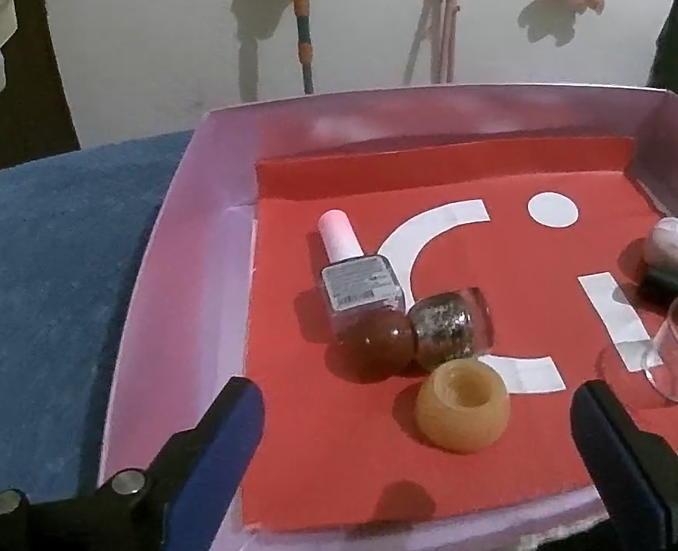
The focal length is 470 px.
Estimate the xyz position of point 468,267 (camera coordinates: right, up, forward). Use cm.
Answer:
(6.7, 0.4, 24.1)

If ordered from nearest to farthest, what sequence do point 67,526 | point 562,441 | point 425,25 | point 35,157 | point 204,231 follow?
point 67,526, point 562,441, point 204,231, point 35,157, point 425,25

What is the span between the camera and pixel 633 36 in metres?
1.121

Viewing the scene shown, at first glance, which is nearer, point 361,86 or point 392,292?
point 392,292

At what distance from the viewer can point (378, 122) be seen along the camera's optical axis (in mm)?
266

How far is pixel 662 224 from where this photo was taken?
8.51 inches

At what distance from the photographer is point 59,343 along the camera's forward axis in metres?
0.222

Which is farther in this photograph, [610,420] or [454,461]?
[454,461]

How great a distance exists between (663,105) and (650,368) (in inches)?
7.96

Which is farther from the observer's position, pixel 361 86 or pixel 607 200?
pixel 361 86

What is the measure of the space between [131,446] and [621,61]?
159.3 cm

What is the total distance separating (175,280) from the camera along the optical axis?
17.8cm

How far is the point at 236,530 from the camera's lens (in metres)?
0.149

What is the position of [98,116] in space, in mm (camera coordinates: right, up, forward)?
(-708, 439, 1183)

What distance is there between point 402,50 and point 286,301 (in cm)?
111.8

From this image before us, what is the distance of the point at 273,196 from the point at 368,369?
0.137 metres

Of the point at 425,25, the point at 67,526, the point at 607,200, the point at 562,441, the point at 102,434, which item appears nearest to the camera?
the point at 67,526

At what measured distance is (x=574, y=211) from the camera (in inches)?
10.37

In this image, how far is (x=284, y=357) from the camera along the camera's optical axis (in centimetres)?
20.7

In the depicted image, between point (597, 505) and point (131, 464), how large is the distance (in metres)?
0.152

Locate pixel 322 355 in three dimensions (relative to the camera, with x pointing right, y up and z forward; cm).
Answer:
(-0.8, -3.5, 20.7)

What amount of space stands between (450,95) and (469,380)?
171 mm

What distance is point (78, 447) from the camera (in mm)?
178
